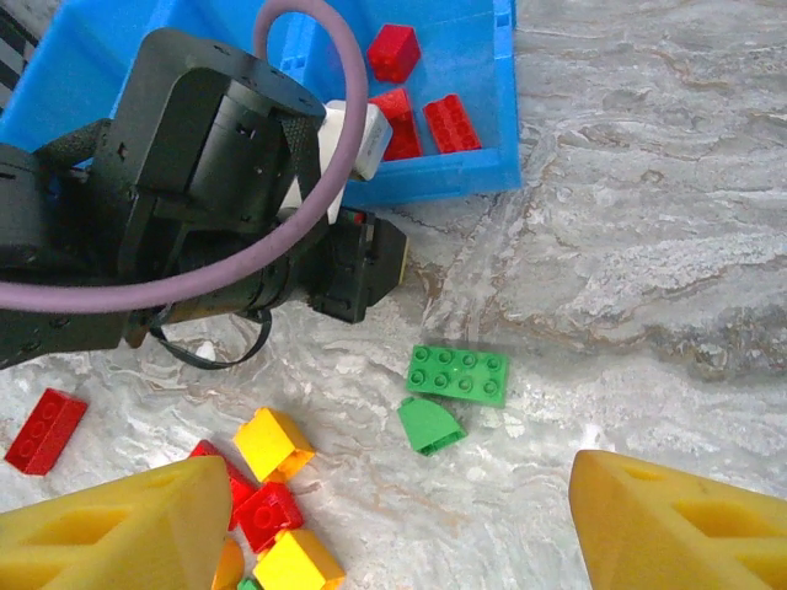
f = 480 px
[request] Should a rope on the blue tray near (71, 82) be pulled rightwards to centre it in the frame?
(A) no
(B) yes
[reply] B
[request] Is the right half of the image free of the red lego near (44, 435)?
(A) no
(B) yes
[reply] B
[request] Turned a quarter turn clockwise, would the red lego near (44, 435) sit above the yellow lego near (272, 443) in the picture?
(A) yes
(B) no
[reply] A
